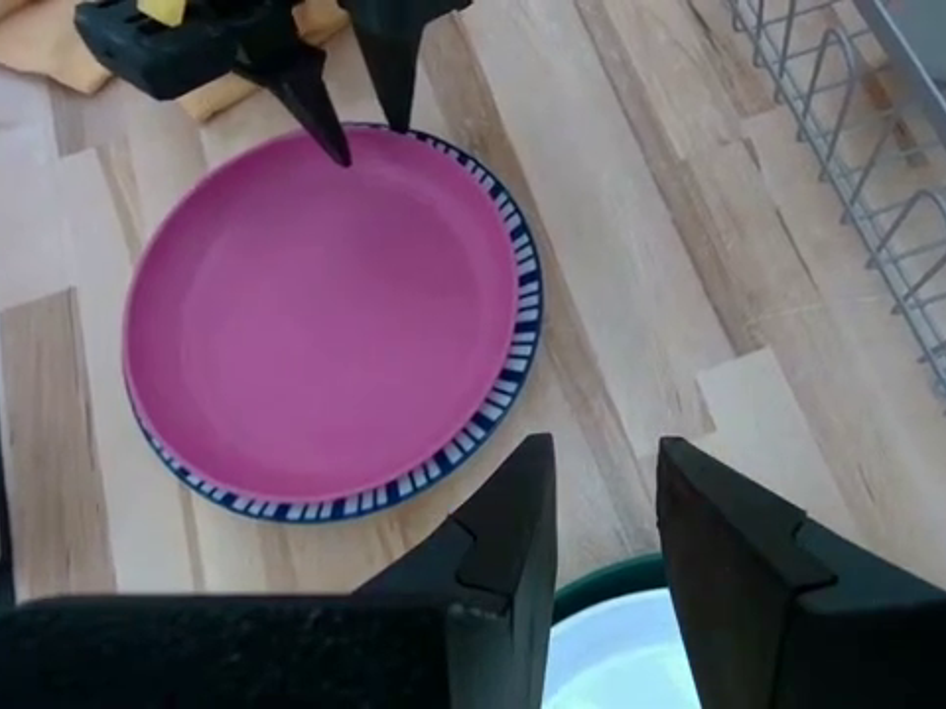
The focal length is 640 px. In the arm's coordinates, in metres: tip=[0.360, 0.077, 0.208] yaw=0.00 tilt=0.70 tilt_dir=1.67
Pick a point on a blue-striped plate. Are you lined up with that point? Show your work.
Blue-striped plate: pixel (505, 375)
Where the gripper would land if lowered straight down: (612, 541)
Gap right in the image ~ -0.048 m
Gap up in the image ~ 0.074 m
Image right, in the arm's axes = (cos(yaw), sin(yaw)) = (cos(0.00), sin(0.00)) = (1.000, 0.000)
Image up, in the arm's axes = (-sin(yaw), cos(yaw)) = (0.000, 1.000)
Move = gap right * image right + gap up * image up = -0.048 * (1.000, 0.000) + 0.074 * (0.000, 1.000) = (-0.048, 0.074) m
Target = tip + move = (0.360, 0.077) + (-0.048, 0.074) = (0.312, 0.151) m
Distance to move = sqrt((-0.048)**2 + 0.074**2) = 0.088 m
Lined up (within 0.02 m)? 0.088 >= 0.02, so no
